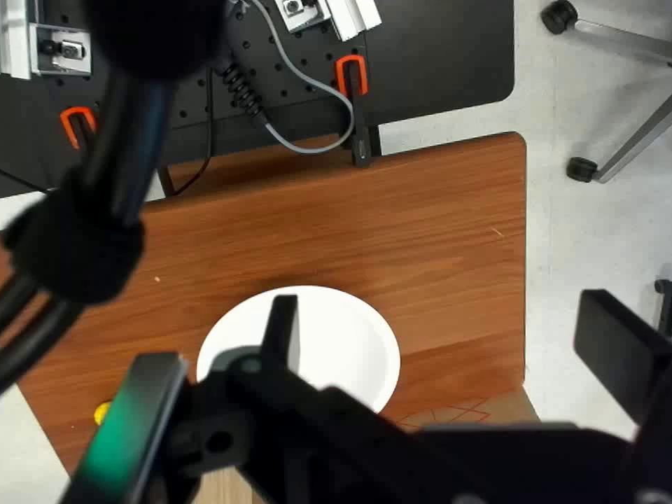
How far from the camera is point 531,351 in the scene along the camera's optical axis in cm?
163.6

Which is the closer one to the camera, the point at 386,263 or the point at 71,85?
the point at 71,85

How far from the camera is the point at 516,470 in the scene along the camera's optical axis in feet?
0.281

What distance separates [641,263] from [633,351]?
1.653m

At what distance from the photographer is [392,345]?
53.8 centimetres

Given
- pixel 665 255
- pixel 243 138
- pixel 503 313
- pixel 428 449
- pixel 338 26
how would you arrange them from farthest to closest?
pixel 665 255 > pixel 503 313 > pixel 243 138 > pixel 338 26 > pixel 428 449

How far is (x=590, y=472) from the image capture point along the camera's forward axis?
8.5cm

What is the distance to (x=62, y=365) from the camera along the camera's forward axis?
1.900 ft

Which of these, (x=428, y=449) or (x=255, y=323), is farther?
(x=255, y=323)

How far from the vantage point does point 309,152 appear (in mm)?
523

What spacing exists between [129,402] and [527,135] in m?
1.380

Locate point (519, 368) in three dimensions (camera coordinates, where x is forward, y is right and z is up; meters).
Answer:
(0.666, 0.240, -0.153)

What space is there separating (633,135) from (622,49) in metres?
0.213

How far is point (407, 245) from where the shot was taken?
567 millimetres

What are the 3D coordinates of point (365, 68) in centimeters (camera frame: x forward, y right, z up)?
(51.4, 2.9, 18.3)

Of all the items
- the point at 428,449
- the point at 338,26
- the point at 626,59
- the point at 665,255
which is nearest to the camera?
the point at 428,449

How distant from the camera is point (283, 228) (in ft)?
1.774

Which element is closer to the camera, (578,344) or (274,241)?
(578,344)

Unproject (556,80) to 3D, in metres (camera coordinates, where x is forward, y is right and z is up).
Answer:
(1.271, 0.553, 0.429)

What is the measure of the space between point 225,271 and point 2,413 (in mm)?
1332

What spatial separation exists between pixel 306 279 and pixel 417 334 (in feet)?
0.519

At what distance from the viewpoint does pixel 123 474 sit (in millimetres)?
84

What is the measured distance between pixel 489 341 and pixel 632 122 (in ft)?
3.358
